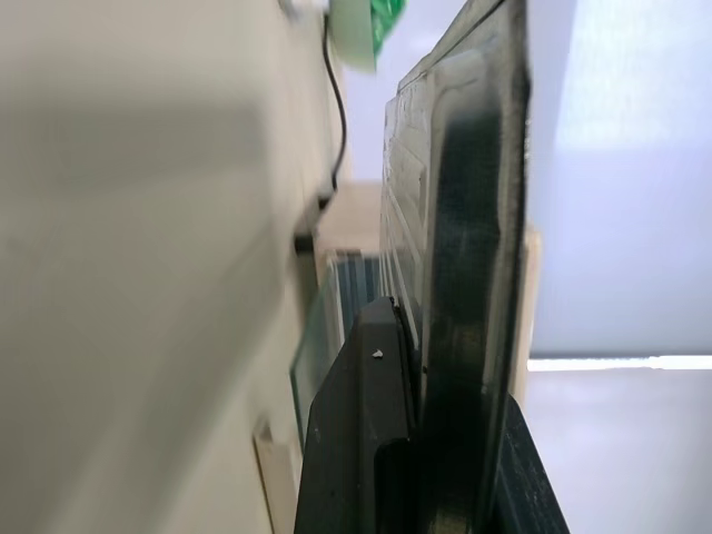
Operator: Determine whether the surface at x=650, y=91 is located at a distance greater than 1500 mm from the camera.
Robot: no
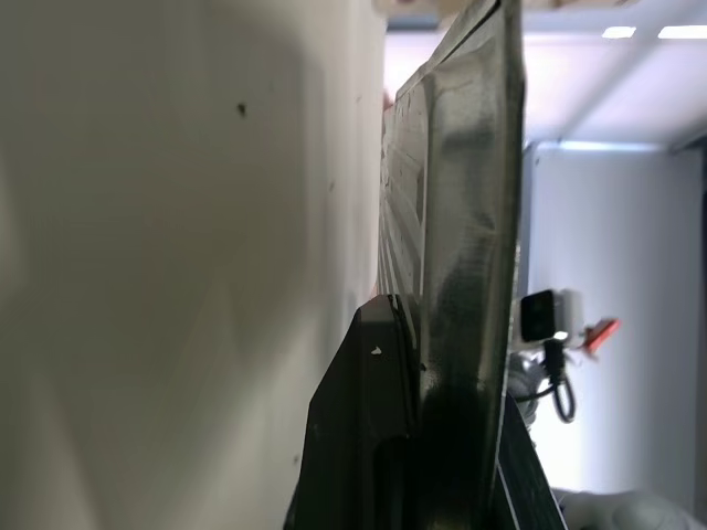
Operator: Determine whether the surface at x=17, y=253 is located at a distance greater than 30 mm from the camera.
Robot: yes
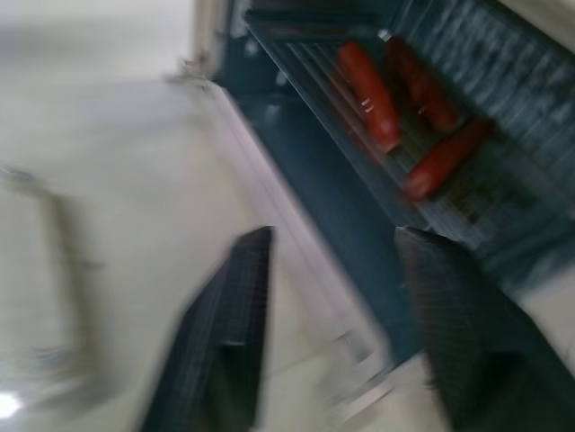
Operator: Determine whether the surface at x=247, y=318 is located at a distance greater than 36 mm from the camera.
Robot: yes
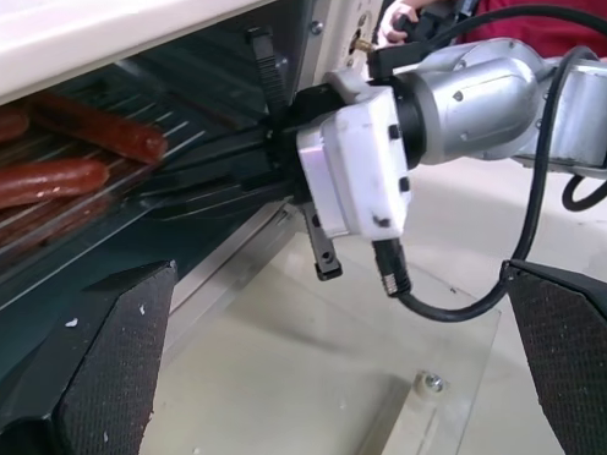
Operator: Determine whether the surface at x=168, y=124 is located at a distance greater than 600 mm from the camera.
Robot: no
